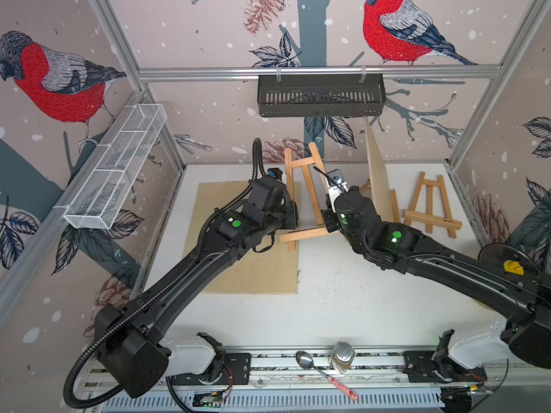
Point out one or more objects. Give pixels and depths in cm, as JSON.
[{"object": "black hanging basket", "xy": [283, 95], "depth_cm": 107.8}, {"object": "small metal cup", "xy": [342, 356], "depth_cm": 67.0}, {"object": "horizontal aluminium rail", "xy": [363, 74], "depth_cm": 91.6}, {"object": "metal spoon red handle", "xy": [304, 360], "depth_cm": 76.0}, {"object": "white wire mesh basket", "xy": [94, 207], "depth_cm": 70.6}]
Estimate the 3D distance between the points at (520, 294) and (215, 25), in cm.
98.7
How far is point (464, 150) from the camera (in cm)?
119.5
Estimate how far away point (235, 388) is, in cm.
72.5
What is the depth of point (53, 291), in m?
0.653
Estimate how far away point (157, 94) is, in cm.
102.0
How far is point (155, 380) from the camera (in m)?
0.443
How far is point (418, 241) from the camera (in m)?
0.513
